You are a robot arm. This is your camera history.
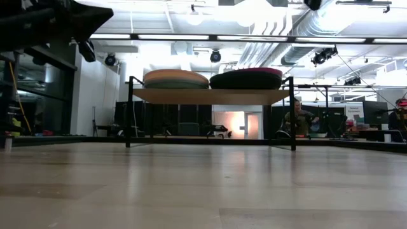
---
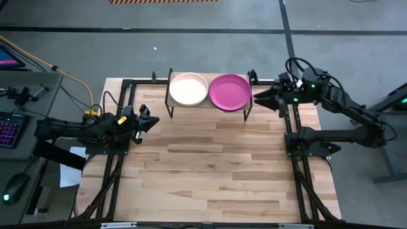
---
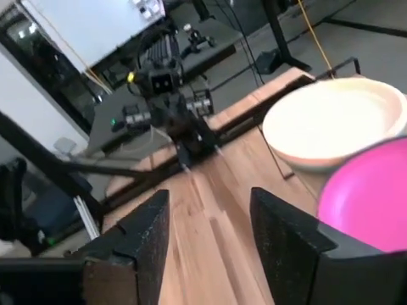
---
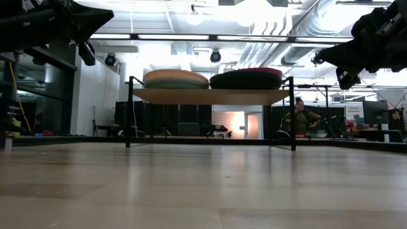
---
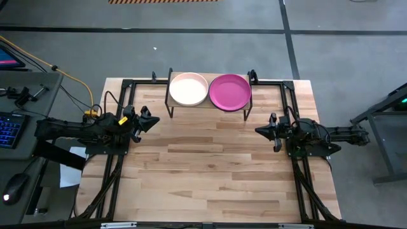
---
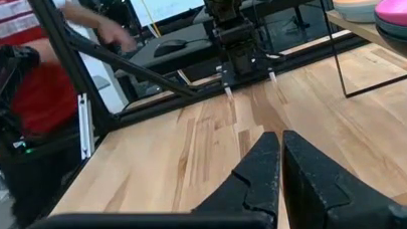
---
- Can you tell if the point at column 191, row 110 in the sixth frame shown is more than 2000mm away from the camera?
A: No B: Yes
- A
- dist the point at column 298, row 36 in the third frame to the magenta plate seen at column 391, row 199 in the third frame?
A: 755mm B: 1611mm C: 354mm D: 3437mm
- D
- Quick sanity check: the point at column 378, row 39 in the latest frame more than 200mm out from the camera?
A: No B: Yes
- B
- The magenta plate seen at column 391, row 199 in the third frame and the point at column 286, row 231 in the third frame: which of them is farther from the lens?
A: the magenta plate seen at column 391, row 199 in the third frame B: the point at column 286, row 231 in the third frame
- A
